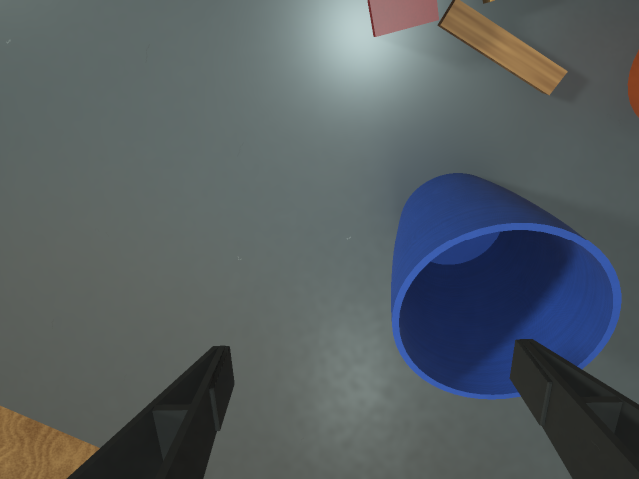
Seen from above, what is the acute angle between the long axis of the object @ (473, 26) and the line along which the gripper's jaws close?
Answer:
31 deg
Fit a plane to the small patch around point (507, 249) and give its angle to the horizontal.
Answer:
80 deg
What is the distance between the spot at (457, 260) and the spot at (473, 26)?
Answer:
134 mm
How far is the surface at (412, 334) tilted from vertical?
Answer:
4 deg
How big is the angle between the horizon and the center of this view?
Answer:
63 deg
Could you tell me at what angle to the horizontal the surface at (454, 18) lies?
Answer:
0 deg
